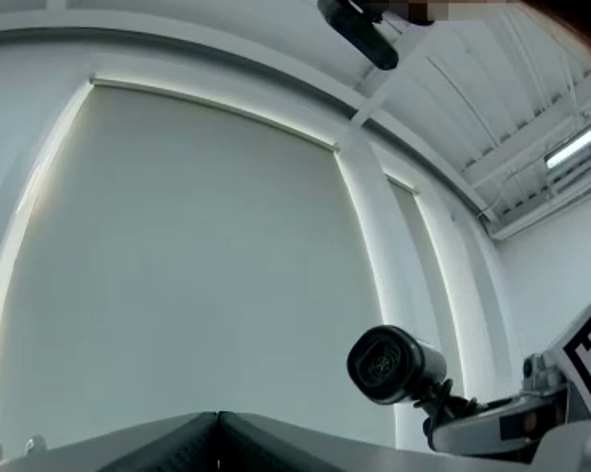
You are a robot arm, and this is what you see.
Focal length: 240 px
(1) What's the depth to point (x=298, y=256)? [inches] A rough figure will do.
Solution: Approx. 44 inches
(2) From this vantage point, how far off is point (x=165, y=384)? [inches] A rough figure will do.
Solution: Approx. 21 inches
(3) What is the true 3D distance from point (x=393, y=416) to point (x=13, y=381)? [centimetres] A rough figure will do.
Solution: Approx. 155 centimetres
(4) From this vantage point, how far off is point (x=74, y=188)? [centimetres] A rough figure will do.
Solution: Approx. 67 centimetres
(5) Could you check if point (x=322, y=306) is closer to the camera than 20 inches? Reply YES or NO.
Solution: NO
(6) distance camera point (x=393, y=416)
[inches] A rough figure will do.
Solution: Approx. 40 inches
